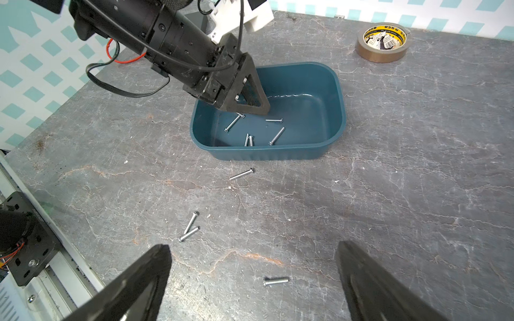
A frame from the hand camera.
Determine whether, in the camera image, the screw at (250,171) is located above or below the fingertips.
In the camera image, the screw at (250,171) is above the fingertips.
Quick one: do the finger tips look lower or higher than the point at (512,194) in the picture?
The finger tips are lower in the picture.
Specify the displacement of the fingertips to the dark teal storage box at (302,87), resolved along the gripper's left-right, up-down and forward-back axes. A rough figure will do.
The move is 4in to the right, 2in up and 13in forward.
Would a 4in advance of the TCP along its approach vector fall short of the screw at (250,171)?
Yes.
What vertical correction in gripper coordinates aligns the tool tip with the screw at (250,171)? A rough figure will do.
The gripper's vertical error to the screw at (250,171), expressed in its own frame, is 3in down.
